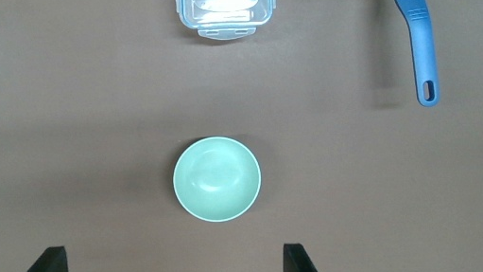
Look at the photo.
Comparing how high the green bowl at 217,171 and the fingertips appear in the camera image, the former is higher.
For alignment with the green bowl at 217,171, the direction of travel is right.
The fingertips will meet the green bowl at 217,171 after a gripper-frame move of 44 mm right, 79 mm down and 435 mm forward.
